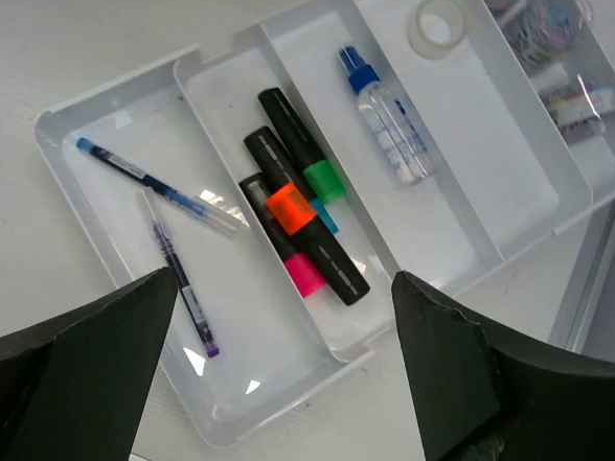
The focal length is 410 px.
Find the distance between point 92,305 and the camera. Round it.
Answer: 10 cm
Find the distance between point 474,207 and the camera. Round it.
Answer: 37 cm
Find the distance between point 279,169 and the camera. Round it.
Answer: 33 cm
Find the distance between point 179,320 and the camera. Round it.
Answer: 32 cm
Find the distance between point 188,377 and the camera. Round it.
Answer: 32 cm
